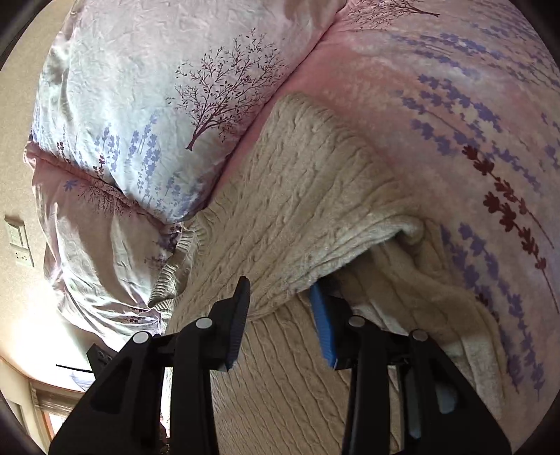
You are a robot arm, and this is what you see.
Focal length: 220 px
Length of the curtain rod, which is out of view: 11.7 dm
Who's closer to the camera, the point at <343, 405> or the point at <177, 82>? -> the point at <343, 405>
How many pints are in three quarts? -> There are six pints in three quarts.
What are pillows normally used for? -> Resting your head on
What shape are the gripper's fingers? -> They are long, narrow and straight, tapering towards their tips.
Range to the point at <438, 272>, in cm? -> 6.9 centimetres
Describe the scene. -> A black gripper reaches over a bed where a beige knitted garment is lying partly folded. The bedding and pillows are pale with blue, purple and dark red plant prints. A light-coloured wall with an outlet is visible on the left, and the view is tilted.
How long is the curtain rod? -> 11.7 dm
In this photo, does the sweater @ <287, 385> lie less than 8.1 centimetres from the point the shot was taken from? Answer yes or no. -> no
